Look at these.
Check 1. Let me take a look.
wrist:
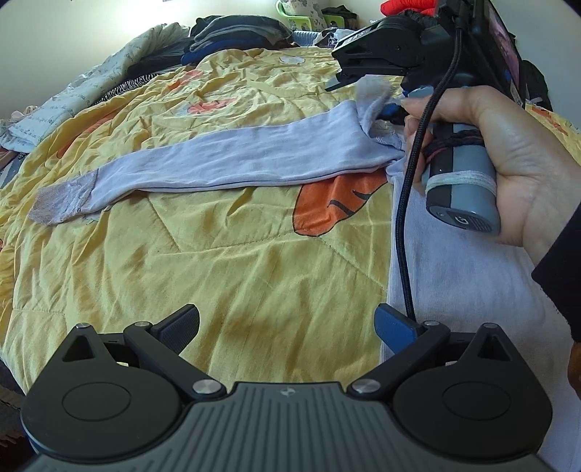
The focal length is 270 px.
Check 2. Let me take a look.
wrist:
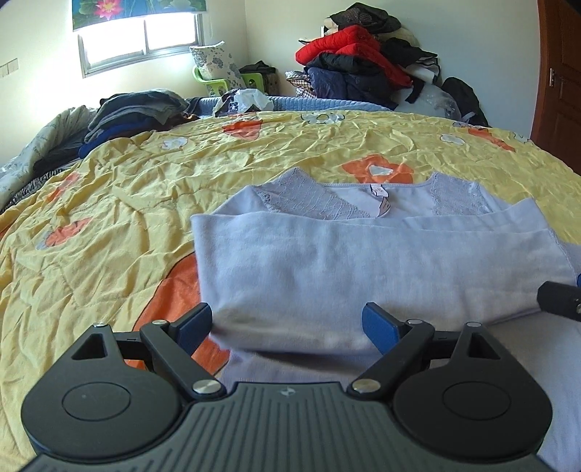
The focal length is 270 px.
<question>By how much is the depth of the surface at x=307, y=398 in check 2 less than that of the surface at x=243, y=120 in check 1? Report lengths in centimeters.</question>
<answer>26.6 cm</answer>
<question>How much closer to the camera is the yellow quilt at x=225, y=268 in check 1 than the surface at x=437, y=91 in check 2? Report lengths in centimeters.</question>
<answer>110.0 cm</answer>
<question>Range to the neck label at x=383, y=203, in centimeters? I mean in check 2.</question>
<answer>25.8 cm</answer>
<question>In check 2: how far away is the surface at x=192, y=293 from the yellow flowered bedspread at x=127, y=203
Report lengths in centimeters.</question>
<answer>20.5 cm</answer>
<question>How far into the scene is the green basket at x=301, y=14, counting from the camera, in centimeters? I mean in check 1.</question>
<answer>154.6 cm</answer>
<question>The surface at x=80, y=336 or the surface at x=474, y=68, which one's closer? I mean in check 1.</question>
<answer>the surface at x=80, y=336</answer>
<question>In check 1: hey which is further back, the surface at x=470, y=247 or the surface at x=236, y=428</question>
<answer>the surface at x=470, y=247</answer>
